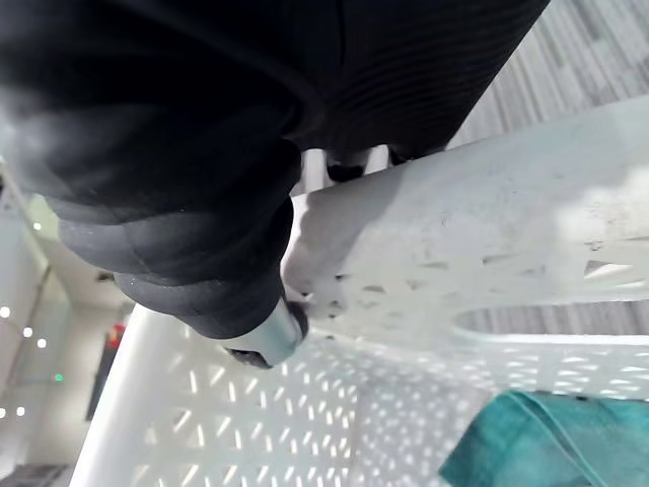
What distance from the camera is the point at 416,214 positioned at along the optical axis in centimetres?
7.7

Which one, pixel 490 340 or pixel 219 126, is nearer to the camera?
pixel 219 126

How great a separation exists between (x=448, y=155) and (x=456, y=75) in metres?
0.020

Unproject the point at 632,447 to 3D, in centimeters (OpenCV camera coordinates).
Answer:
(14.6, 8.9, 13.6)

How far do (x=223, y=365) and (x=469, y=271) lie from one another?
9.4cm

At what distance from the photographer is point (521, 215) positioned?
0.065 metres

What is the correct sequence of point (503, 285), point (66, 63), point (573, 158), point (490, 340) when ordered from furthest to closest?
point (490, 340)
point (503, 285)
point (573, 158)
point (66, 63)

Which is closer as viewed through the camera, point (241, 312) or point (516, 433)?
point (241, 312)

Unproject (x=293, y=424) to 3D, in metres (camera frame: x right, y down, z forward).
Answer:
(-0.012, 0.091, 0.164)

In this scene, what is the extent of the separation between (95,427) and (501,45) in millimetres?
140

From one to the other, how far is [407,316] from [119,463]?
101mm

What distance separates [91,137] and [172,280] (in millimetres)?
29

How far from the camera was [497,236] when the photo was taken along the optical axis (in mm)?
70

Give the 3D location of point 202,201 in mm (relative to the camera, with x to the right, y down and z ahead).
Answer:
(-18, -9, 49)

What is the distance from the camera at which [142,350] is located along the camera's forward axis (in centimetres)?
9.5

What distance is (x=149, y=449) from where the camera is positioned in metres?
0.096

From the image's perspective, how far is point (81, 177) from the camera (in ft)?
0.134

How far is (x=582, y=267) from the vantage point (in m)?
0.070

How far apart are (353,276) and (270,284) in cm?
3.0

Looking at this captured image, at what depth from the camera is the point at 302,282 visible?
0.342 ft

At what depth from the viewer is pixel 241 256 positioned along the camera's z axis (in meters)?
0.062

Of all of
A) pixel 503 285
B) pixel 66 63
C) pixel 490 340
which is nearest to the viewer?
pixel 66 63

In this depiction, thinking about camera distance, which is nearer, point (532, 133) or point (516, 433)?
point (532, 133)
